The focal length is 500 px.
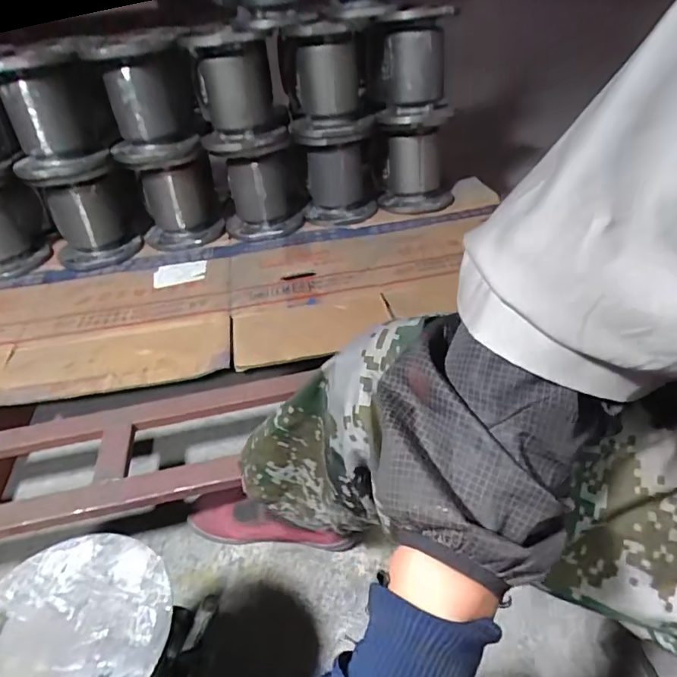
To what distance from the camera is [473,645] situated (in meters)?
0.223

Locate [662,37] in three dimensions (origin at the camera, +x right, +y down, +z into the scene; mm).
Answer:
(117, -109, 182)

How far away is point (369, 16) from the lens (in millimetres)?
727

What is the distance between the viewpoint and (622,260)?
0.208m

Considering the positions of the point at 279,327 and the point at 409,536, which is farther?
the point at 279,327

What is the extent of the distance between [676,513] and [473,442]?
161mm

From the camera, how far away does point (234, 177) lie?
109.3 centimetres

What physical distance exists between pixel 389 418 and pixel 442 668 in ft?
0.361

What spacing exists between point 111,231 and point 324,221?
0.454 m

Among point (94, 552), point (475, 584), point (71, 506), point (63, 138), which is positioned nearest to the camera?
point (475, 584)

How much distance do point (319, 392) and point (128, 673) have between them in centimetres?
24.6

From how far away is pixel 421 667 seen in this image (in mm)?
214

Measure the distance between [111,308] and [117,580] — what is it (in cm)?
61.3

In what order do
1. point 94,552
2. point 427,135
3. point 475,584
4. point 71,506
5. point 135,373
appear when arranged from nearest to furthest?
point 475,584 → point 94,552 → point 71,506 → point 135,373 → point 427,135

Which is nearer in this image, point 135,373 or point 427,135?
point 135,373

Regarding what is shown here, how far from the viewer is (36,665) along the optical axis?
1.227ft

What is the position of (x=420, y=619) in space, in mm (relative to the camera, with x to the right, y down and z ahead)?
(36, 122, 219)

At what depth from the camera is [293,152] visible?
104.3 cm

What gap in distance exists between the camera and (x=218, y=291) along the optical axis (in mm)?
974

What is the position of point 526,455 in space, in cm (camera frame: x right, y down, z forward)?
(9.1, 5.6, 24.4)

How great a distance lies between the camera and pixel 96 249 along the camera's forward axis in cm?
106.1

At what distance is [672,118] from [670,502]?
226 millimetres

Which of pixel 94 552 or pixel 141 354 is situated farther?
pixel 141 354
